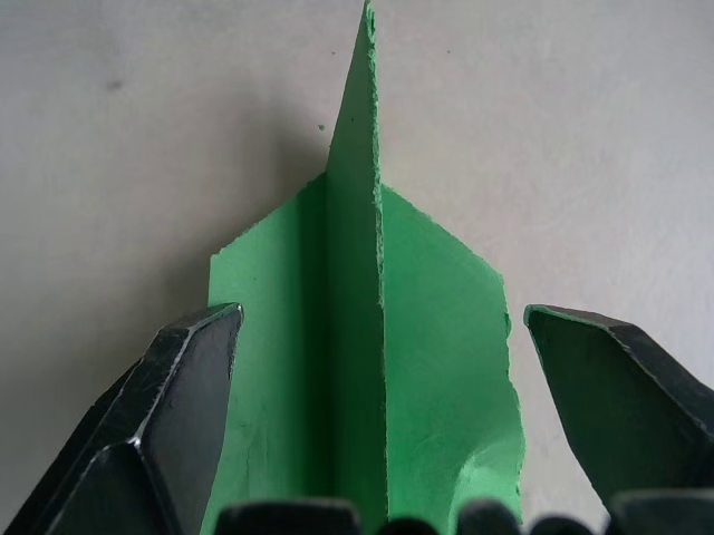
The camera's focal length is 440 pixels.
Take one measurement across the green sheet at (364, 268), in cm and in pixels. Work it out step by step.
Actual size: about 7.9 cm
Opposite edges: (211, 269), (490, 268)
Size in the image = sqrt((490 - 211)^2 + (269 - 268)^2) = 279 px
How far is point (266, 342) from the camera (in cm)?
11.9
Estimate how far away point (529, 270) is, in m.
0.147
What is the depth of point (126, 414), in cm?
6.1
